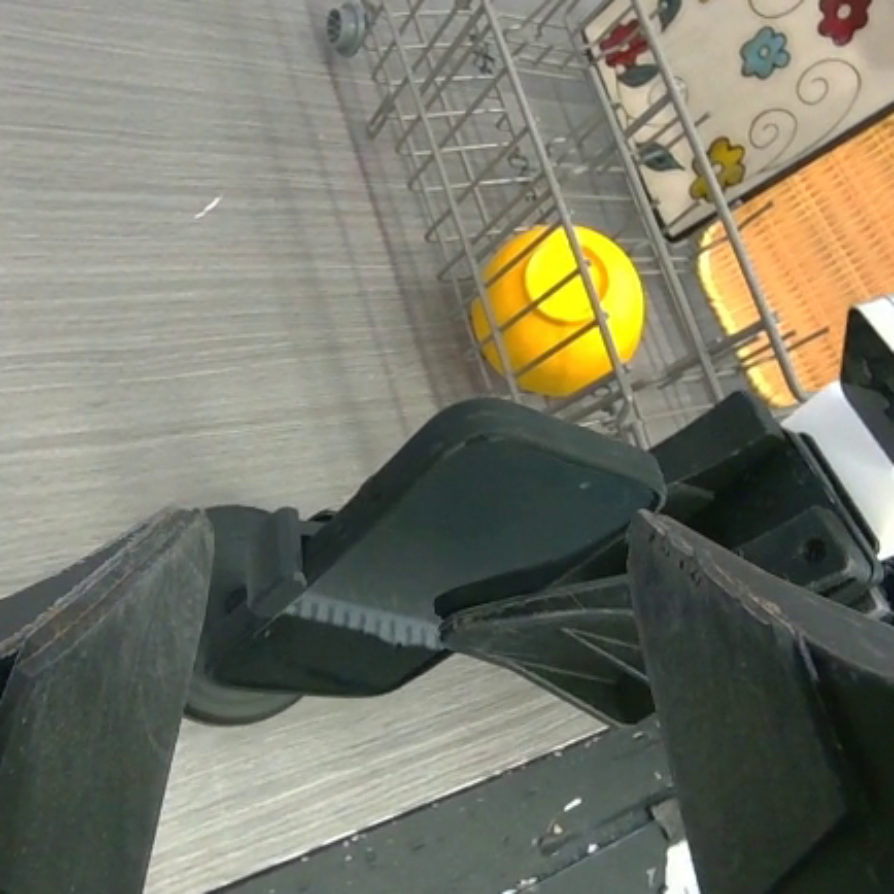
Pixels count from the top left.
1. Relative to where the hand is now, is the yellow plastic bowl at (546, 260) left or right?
Right.
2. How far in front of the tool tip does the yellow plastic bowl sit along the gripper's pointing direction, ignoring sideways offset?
300 mm.
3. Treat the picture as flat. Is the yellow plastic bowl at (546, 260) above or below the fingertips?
Above.
